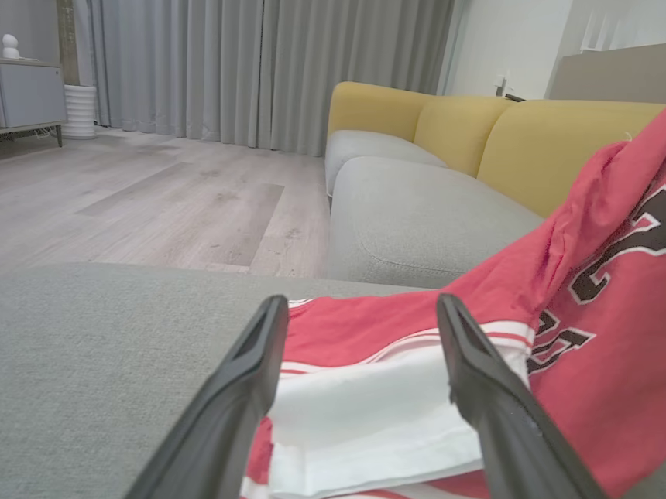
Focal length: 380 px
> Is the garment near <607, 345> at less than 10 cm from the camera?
No.
